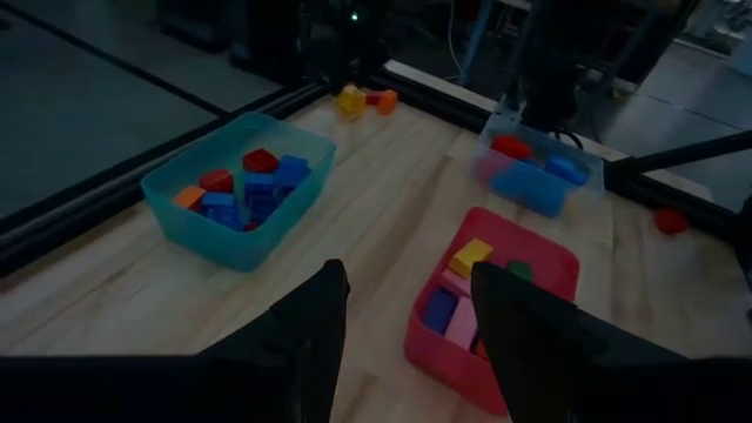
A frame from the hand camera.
Counting pixel columns from the left edge, does the orange block seen at column 189, row 193 sit in a lower-numbered column than the blue block seen at column 442, row 301?
Answer:
Yes.
For someone opposite the camera, to bring the orange block seen at column 189, row 193 closer to the blue block seen at column 442, row 301, should I say move it to your right or left?
Answer:
Left.
If you convert top-origin pixel y to y-up coordinates using y' = height - y, which has the smaller y', the orange block seen at column 189, row 193 or the blue block seen at column 442, row 301?
Answer:
The blue block.
